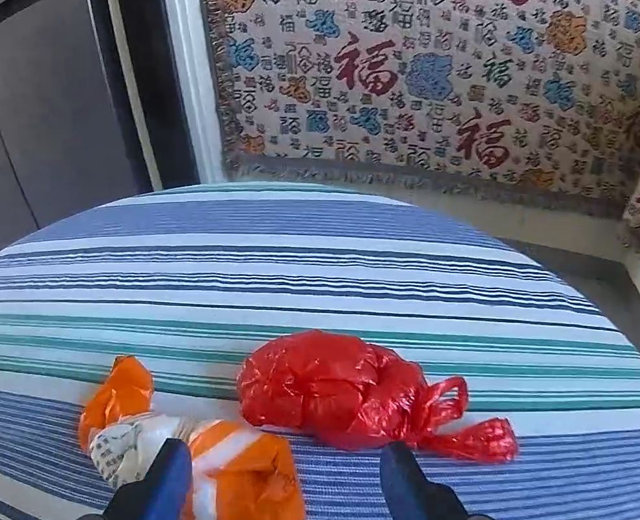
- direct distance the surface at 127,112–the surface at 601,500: 88.0cm.
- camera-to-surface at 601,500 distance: 11.5cm.
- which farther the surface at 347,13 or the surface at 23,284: The surface at 347,13.
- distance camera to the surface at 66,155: 78.6cm.
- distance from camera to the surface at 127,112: 70.8cm.
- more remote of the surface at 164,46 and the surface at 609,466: The surface at 164,46.
